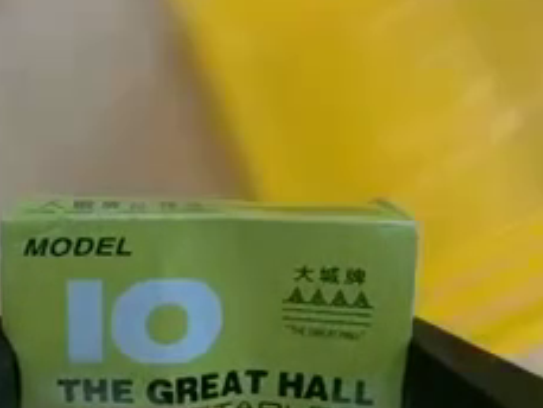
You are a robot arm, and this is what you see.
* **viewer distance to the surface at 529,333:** 162 millimeters
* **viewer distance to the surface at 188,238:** 93 millimeters
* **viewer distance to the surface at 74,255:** 92 millimeters
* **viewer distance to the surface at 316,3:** 213 millimeters
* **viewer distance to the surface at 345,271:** 95 millimeters
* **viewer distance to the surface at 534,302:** 175 millimeters
